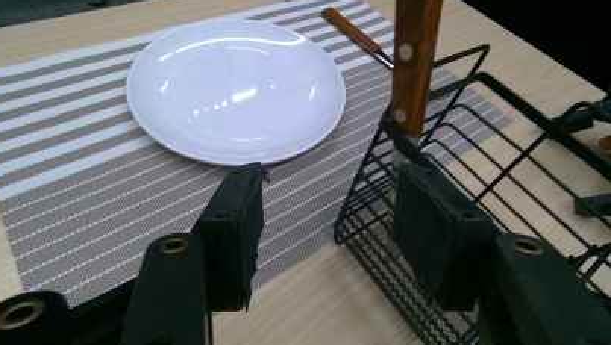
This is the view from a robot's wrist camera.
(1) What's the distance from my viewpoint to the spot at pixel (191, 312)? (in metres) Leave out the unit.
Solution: 0.052
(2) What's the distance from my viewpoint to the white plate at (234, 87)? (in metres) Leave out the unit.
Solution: 0.323
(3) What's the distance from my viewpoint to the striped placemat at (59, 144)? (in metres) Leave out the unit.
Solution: 0.265
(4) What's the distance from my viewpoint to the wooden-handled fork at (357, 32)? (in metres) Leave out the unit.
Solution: 0.401
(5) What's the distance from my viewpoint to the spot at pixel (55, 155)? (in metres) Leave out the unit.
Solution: 0.258
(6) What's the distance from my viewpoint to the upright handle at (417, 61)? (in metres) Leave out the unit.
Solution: 0.119
